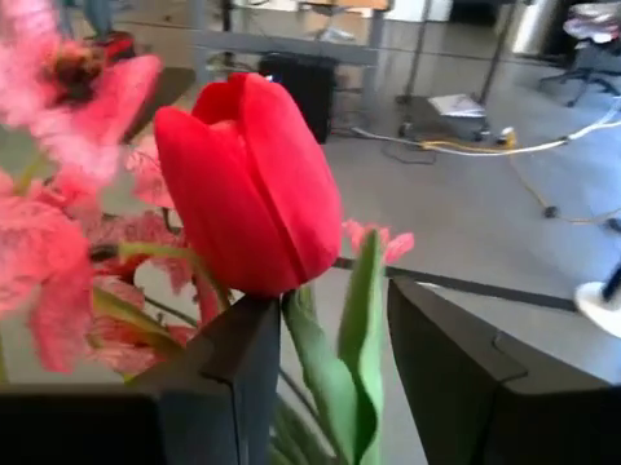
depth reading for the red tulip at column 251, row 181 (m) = 0.09
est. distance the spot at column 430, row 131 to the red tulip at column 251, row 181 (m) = 3.05
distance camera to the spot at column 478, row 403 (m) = 0.07
